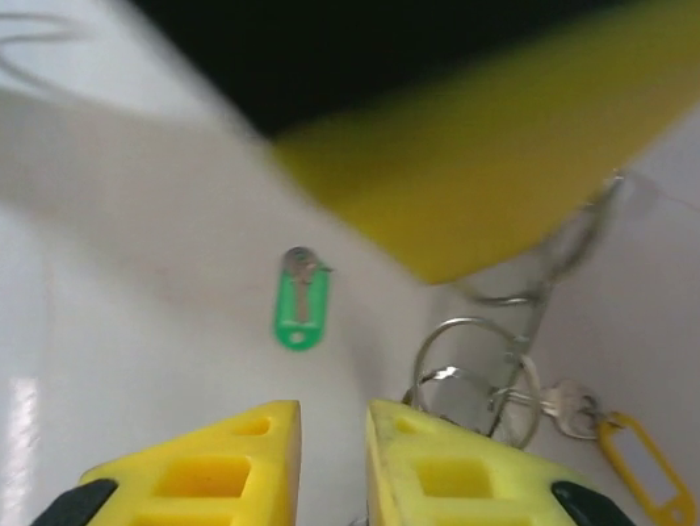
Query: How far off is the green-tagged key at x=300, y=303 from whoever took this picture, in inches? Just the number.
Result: 9.5
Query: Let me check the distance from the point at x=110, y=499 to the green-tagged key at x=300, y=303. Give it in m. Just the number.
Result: 0.181
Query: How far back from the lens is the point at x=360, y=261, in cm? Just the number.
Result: 25.7
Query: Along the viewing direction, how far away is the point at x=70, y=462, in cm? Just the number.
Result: 19.3
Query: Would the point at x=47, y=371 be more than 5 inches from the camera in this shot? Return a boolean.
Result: true
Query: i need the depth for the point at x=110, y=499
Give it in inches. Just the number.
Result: 2.4
